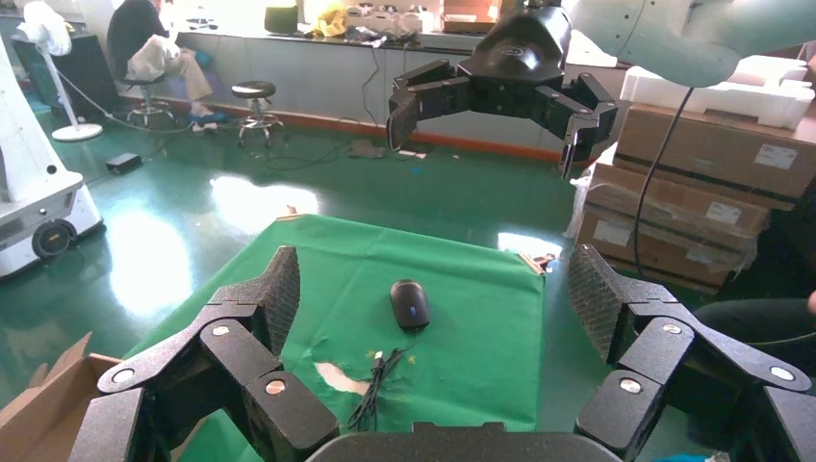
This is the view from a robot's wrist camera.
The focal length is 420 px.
the mouse longest dimension: 8.7 centimeters
the mouse width, estimated: 6.0 centimeters
